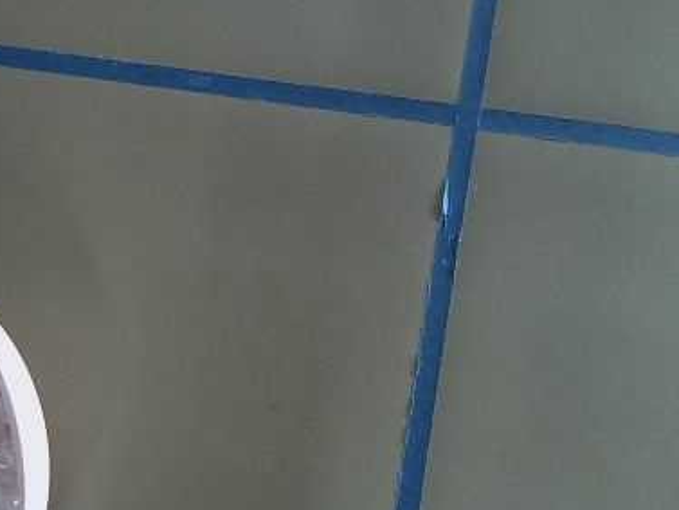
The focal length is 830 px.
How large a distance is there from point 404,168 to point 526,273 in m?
0.069

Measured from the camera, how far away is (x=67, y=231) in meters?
0.374

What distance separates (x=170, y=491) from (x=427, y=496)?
11.2 centimetres

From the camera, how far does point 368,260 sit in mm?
370

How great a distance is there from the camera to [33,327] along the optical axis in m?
0.371

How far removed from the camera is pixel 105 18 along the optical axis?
38.2 cm

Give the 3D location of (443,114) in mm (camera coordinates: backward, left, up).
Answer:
(-375, -46, 63)

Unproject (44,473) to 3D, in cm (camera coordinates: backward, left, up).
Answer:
(-31.4, 11.4, -8.4)

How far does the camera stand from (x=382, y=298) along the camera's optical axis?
0.369m

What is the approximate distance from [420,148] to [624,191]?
88 millimetres

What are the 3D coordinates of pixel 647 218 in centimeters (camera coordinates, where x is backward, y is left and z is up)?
(-36.9, -13.1, 1.6)

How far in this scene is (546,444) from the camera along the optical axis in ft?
1.190

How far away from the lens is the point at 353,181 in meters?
0.373

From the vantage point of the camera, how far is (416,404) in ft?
1.197

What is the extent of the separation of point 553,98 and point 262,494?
0.215 meters

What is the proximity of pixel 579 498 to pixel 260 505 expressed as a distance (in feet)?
0.440

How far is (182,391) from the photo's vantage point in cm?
36.7

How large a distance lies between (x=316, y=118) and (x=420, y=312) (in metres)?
0.099
